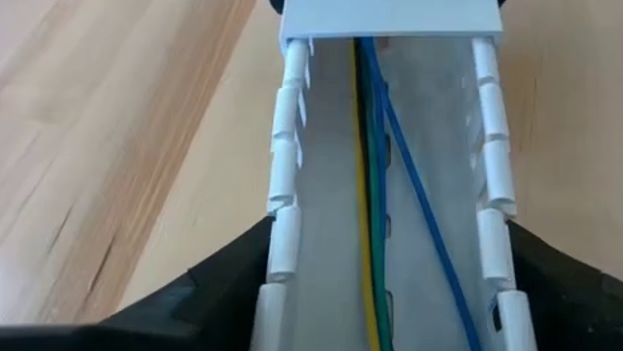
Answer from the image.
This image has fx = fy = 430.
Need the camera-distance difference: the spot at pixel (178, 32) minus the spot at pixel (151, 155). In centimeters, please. 3.0
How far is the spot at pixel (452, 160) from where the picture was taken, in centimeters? 14.6
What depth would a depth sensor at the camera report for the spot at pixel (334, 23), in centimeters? 11.5
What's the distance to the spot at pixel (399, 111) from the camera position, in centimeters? 15.6
